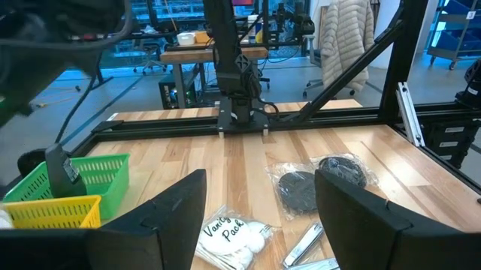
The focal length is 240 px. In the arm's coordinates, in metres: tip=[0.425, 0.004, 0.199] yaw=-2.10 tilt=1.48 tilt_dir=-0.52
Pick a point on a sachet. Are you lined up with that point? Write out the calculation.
Sachet: at (234, 236)
Where the gripper would land if it went straight down: below the picture
Offset right in the picture ≈ -0.033 m
Offset up in the picture ≈ 0.132 m
Picture right, in the arm's axes = (cos(yaw), sin(yaw)) = (cos(-2.10), sin(-2.10)) = (-0.505, -0.863)
Picture up, in the arm's axes = (-sin(yaw), cos(yaw)) = (0.863, -0.505)
Move = offset right · picture right + offset up · picture up = -0.033 · (-0.505, -0.863) + 0.132 · (0.863, -0.505) = (0.131, -0.038) m
Target = tip + move = (0.425, 0.004) + (0.131, -0.038) = (0.556, -0.034) m
Distance to move = √(0.131² + (-0.038)²) = 0.136 m
Lined up (within 0.02 m)? 0.136 ≥ 0.02, so no
